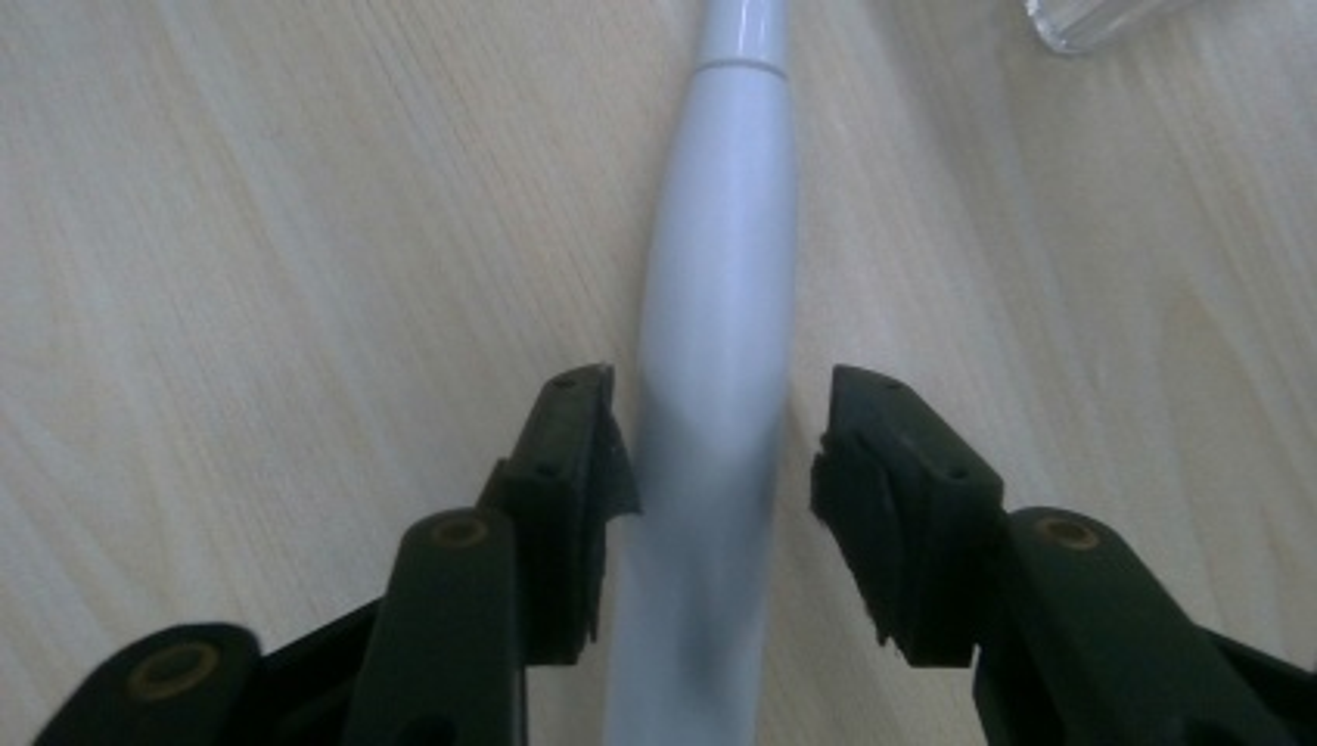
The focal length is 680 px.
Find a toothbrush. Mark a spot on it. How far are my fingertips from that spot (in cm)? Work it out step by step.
Where the fingertips would meet: pixel (710, 412), depth ≈ 11.2 cm
Toothbrush: pixel (715, 318), depth ≈ 9.1 cm
Ahead = object depth - fingertip depth = 9.1 - 11.2 = -2.1 cm
Right of the fingertips ≈ -0.1 cm
Down from the fingertips ≈ -1.4 cm
Total distance = √(ahead² + right² + down²) = √((-2.1)² + (-0.1)² + (-1.4)²) = 2.5 cm
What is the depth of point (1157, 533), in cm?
12.7
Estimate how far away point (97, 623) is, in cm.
12.4
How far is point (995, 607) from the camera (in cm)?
6.7
